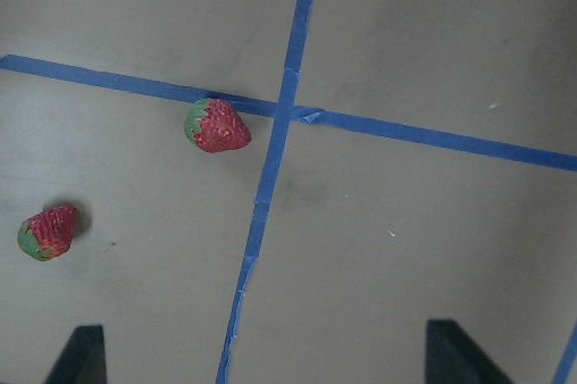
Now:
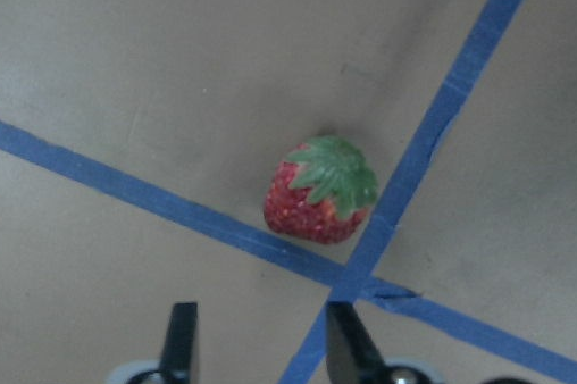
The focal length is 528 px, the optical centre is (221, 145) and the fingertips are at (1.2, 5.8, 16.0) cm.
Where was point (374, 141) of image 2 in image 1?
[273, 25]
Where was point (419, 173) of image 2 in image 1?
[303, 38]
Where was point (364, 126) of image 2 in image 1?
[265, 19]
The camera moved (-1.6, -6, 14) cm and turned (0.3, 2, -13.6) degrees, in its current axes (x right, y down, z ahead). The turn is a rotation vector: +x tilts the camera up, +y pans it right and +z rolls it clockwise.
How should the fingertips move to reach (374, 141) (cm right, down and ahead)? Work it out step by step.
In image 1: (273, 25)
Lens distortion: small
Without the rotation = (273, 25) rotated by (-0.3, -2, 13.6) degrees = (281, 42)
Disparity in y = 42 - 141 = -99 px
Pixels from centre = 42 - 145 = -103 px
Depth = (focal length * move down - pixels from centre * move ahead) / disparity = (528 * (-6) - (-103) * 14) / (-99) = (-3168 - (-1442)) / (-99) = -1726 / (-99) = 17.4 cm
Right of the camera = (x - centre x) * depth / focal length = (374 - 221) * 17.4 / 528 = 5.0 cm
Down from the camera = (y - centre y) * depth / focal length = (141 - 145) * 17.4 / 528 = -0.1 cm
From the fingertips = (right, down, depth) - fingertips = (5.0, -0.1, 17.4) - (1.2, 5.8, 16.0) = (3.8, -5.9, 1.4) cm
Between the fingers? no
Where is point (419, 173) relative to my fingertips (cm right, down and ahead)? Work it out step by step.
In image 1: (303, 38)
Lens distortion: small
Without the rotation = (303, 38) rotated by (-0.3, -2, 13.6) degrees = (307, 61)
Disparity in x = 307 - 419 = -112 px
Pixels from centre = 307 - 221 = 86 px
Depth = (focal length * move right - pixels from centre * move ahead) / disparity = (528 * (-1.6) - 86 * 14) / (-112) = (-844.8 - 1204) / (-112) = -2048.8 / (-112) = 18.3 cm
Right of the camera = (x - centre x) * depth / focal length = (419 - 221) * 18.3 / 528 = 6.9 cm
Down from the camera = (y - centre y) * depth / focal length = (173 - 145) * 18.3 / 528 = 1.0 cm
From the fingertips = (right, down, depth) - fingertips = (6.9, 1.0, 18.3) - (1.2, 5.8, 16.0) = (5.7, -4.8, 2.3) cm
Between the fingers? no
